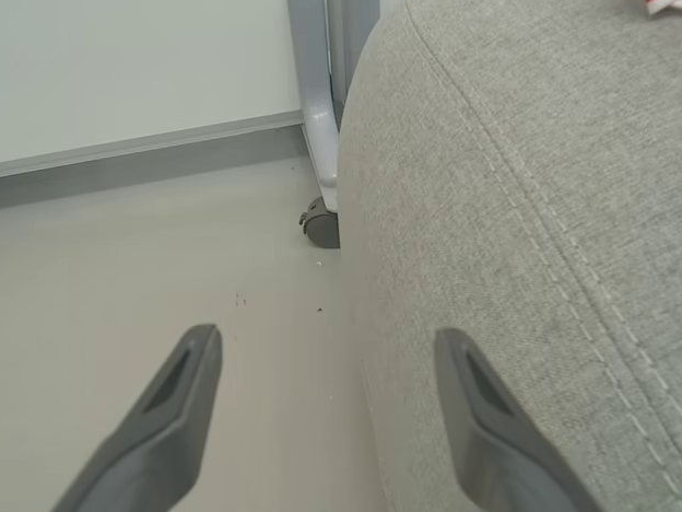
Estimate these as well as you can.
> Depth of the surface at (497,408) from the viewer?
The camera is 8.9 centimeters from the surface at (497,408).
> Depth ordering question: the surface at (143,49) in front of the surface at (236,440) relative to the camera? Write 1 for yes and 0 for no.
0
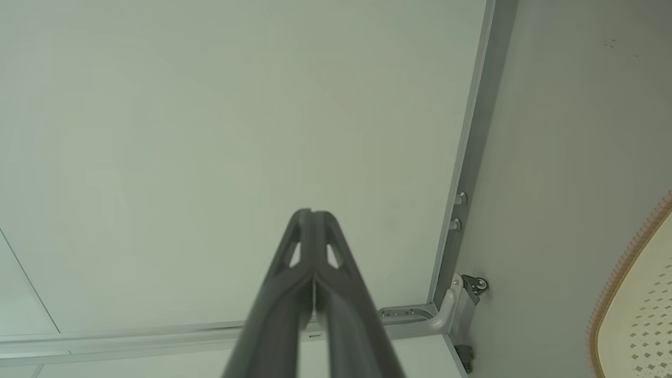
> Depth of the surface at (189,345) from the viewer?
The camera is 100.8 centimeters from the surface at (189,345).
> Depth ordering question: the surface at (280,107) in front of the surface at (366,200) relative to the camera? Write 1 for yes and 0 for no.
1
